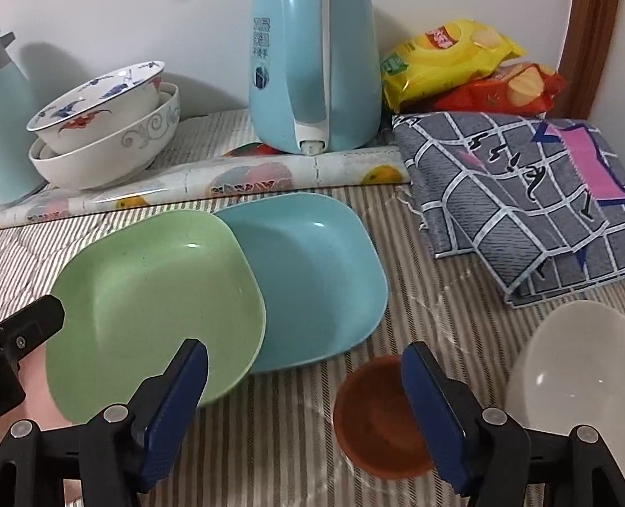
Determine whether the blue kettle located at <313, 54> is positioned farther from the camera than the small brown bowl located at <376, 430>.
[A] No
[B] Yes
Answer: B
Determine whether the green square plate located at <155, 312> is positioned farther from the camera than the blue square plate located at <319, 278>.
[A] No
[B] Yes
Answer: A
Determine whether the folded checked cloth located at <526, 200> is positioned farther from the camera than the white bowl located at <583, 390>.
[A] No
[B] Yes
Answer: B
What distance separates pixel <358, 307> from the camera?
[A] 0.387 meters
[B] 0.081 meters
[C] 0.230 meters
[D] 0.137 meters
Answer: C
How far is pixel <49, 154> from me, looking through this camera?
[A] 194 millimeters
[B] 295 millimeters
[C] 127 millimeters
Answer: B
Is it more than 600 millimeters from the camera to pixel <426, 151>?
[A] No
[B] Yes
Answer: A
